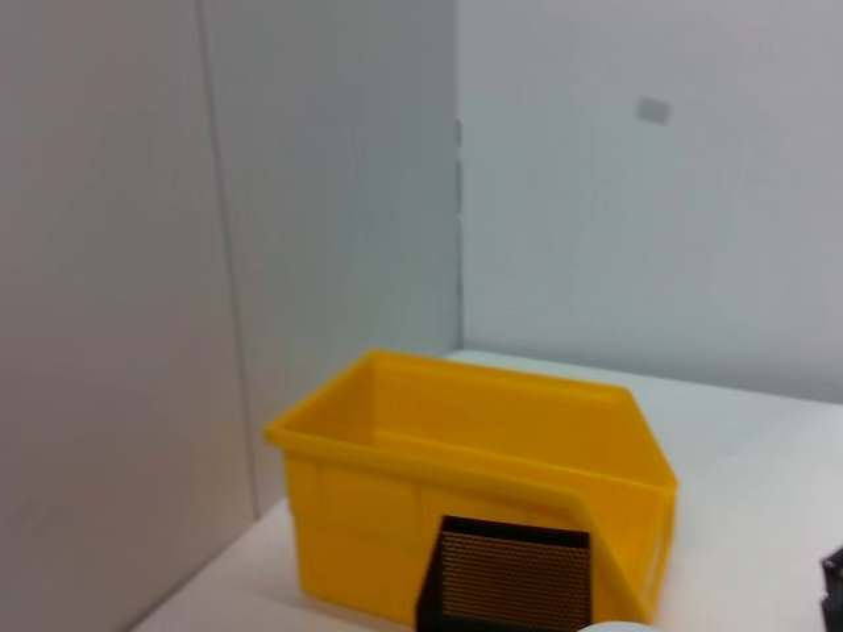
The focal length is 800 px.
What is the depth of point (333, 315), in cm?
65.8
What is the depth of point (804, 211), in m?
0.773
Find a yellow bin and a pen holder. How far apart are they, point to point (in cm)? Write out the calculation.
Yellow bin: at (474, 500), depth ≈ 41.8 cm
Pen holder: at (514, 579), depth ≈ 39.1 cm
Gap in the image plane ≈ 3.6 cm
Depth gap = 41.8 - 39.1 = 2.7 cm
Total distance = √(gap in the image plane² + depth gap²) = √(3.6² + 2.7²) = 4.5 cm
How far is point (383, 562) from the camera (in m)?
0.465
